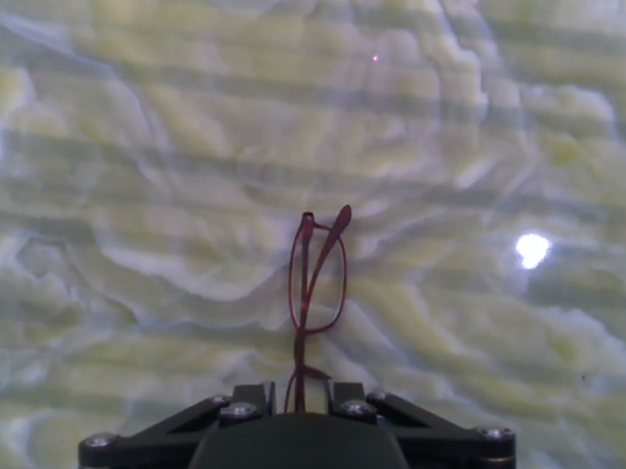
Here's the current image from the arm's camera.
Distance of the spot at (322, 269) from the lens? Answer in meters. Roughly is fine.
0.29 meters
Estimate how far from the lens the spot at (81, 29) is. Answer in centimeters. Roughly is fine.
28 centimeters
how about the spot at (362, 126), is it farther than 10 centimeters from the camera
Yes
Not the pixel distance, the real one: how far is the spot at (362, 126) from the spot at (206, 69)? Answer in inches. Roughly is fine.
3 inches
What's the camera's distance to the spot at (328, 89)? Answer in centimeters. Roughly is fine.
29 centimeters
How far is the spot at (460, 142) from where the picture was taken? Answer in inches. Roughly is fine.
11 inches
